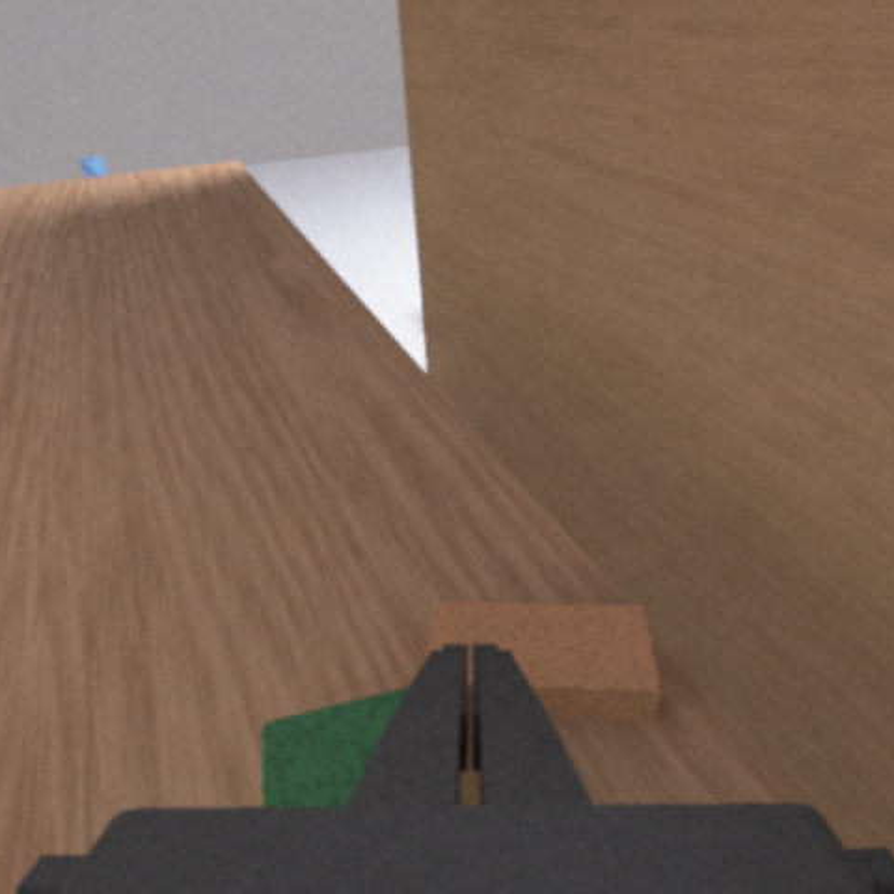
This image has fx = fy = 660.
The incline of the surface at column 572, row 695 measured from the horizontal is 87 degrees.
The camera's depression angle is 35 degrees.
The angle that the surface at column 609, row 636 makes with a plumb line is 90 degrees.
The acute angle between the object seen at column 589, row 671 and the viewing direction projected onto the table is 83 degrees.
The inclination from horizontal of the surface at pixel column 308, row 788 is 0 degrees.
